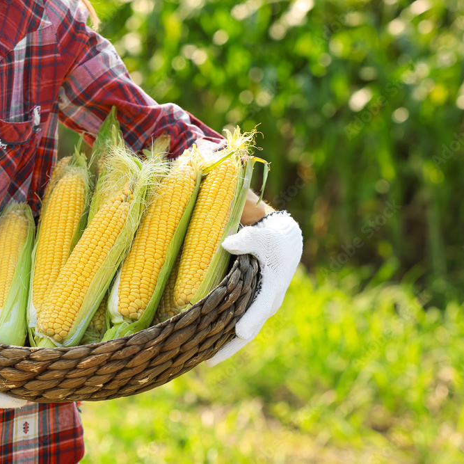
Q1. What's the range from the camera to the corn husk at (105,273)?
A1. 38 in

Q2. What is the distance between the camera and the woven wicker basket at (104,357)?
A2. 33 in

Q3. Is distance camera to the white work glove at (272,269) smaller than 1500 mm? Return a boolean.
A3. true

